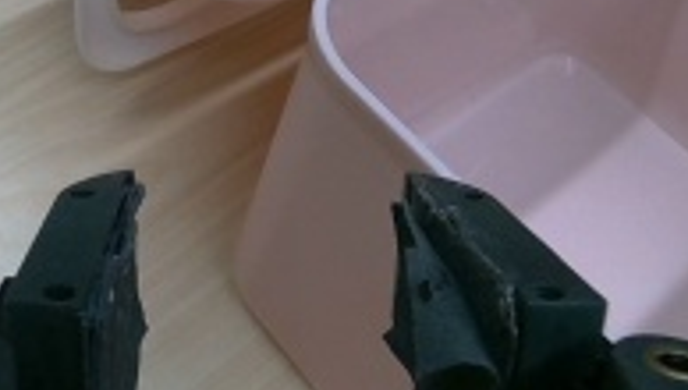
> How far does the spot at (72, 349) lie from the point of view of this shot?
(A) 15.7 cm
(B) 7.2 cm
B
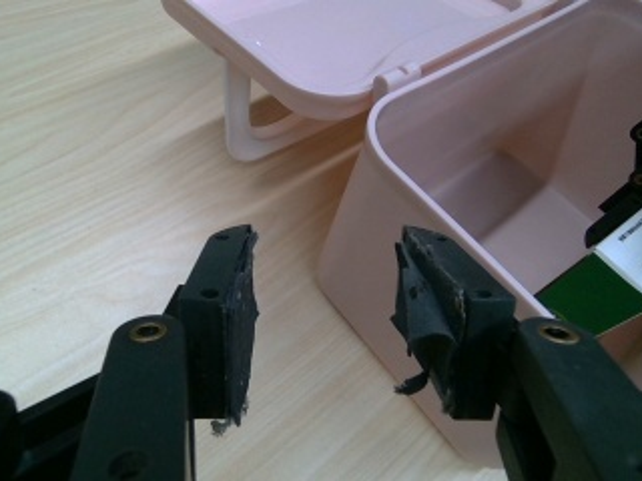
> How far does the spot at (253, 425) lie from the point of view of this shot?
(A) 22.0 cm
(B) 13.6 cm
A
